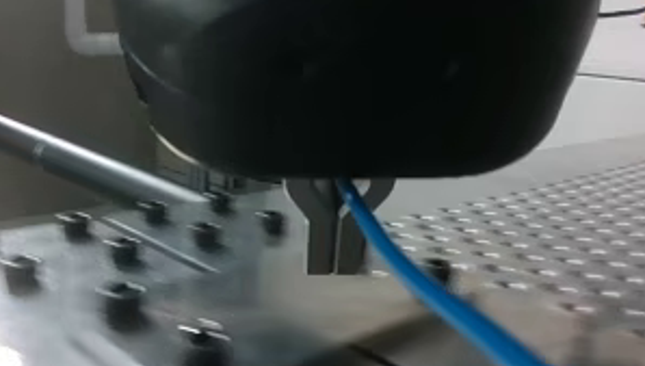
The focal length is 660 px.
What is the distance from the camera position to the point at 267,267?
18.2 centimetres

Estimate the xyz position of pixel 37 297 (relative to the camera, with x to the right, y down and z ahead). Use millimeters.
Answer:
(-71, 28, 158)

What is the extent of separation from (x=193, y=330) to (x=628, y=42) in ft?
4.402

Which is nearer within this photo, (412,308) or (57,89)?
(412,308)

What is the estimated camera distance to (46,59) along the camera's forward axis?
2355 mm

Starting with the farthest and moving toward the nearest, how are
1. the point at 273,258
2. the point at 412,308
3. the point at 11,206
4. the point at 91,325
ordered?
the point at 11,206, the point at 273,258, the point at 412,308, the point at 91,325

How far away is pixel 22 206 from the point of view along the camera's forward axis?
2346 millimetres

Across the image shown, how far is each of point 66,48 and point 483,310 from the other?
247.7 centimetres

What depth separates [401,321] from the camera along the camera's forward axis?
157 millimetres

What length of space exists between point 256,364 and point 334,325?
2.8 centimetres

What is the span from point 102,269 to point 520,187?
0.231m

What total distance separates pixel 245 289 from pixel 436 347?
0.161 feet

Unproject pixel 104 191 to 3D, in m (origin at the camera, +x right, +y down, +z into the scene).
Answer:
(-0.140, 0.005, 0.417)

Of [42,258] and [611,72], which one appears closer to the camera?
[42,258]

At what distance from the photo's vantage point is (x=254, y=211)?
0.832 ft

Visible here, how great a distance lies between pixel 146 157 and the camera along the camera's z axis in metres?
2.703

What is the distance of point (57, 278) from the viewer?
17.2 cm

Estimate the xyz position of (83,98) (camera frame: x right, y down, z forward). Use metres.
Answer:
(-0.904, -0.319, 2.472)

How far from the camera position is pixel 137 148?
2.670m

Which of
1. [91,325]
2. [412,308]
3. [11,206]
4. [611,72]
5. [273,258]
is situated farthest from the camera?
[11,206]

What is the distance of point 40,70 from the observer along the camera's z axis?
2.347m

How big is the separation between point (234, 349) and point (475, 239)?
13.6 cm
